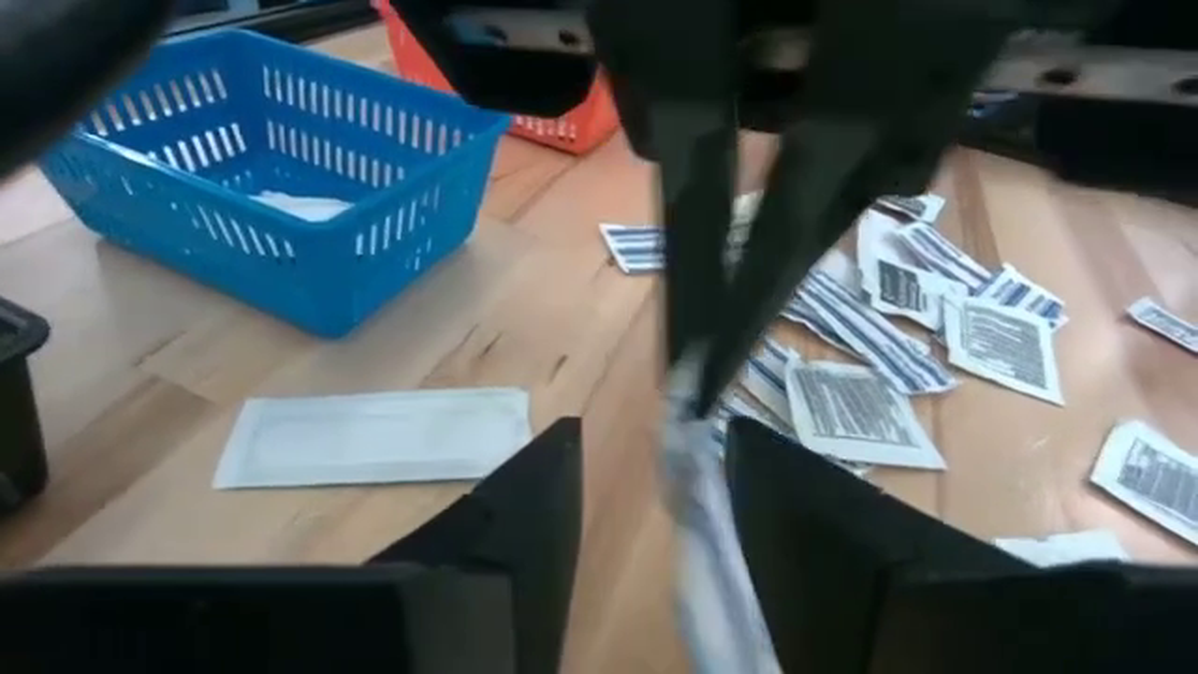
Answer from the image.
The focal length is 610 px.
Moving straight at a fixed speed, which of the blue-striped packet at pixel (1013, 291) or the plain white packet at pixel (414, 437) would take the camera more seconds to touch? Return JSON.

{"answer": "the blue-striped packet"}

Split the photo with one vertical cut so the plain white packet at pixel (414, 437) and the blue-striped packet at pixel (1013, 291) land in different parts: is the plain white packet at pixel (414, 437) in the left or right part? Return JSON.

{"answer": "left"}

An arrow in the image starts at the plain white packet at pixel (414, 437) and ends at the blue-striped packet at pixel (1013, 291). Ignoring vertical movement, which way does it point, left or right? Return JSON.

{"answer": "right"}

